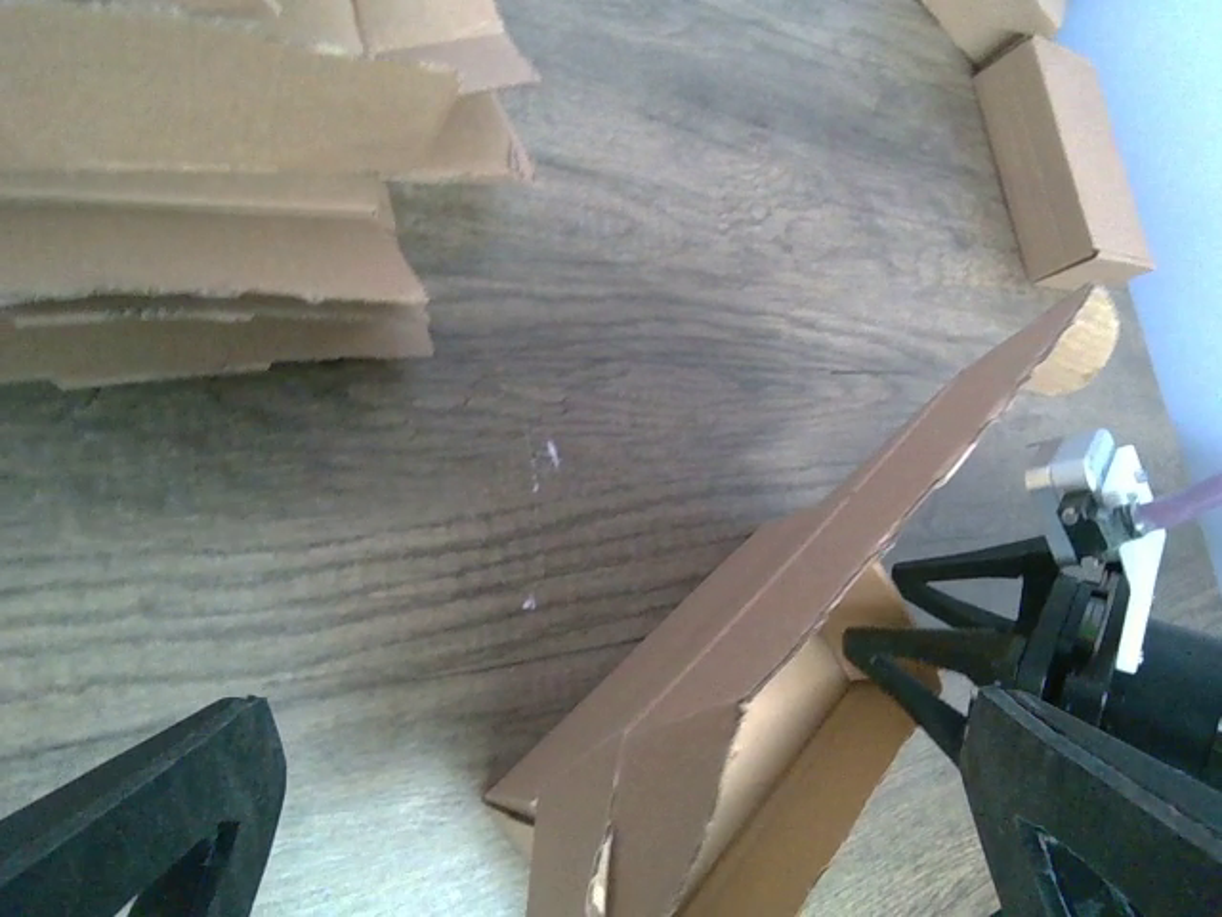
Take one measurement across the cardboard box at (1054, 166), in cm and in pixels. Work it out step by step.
Physical size ≈ 9.8 cm
Endpoints: (1000, 183), (1116, 149)
Size in pixels = sqrt((1116 - 1000)^2 + (183 - 149)^2) = 121 px
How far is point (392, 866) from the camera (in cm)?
24.7
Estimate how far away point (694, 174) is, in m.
0.404
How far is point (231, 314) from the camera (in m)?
0.218
